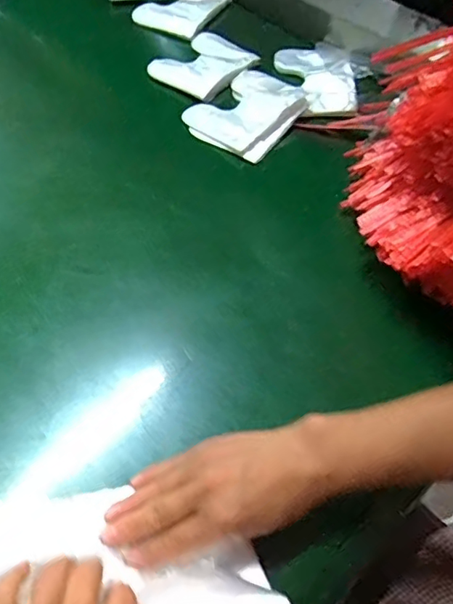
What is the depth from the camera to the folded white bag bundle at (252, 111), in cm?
63.6
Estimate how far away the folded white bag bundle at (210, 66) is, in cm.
69.1
